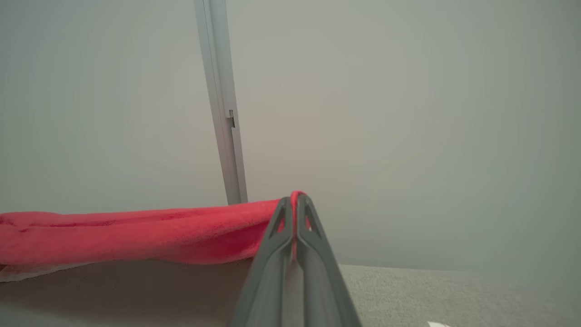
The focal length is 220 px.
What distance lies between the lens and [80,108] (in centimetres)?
51.9

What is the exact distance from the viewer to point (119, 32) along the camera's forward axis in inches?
17.30

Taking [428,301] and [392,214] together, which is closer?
[428,301]

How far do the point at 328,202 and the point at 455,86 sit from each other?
0.986ft

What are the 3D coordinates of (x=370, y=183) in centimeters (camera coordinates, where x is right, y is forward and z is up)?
(16.3, 44.6, -0.3)

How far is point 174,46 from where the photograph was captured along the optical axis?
0.432 m

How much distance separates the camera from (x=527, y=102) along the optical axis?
0.342m

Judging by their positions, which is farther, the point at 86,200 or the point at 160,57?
the point at 86,200

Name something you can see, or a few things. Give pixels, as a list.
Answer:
- garment (137,233)

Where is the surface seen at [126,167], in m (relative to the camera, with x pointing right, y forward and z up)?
(-0.408, 0.558, 0.035)

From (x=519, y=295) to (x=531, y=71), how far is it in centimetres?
33.9

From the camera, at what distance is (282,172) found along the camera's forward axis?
0.476 m

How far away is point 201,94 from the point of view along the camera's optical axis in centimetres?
45.8

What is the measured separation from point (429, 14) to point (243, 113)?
34.8cm

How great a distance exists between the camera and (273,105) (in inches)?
16.81

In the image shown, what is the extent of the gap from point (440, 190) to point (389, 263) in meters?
0.200

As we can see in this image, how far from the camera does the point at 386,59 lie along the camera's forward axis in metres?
0.362
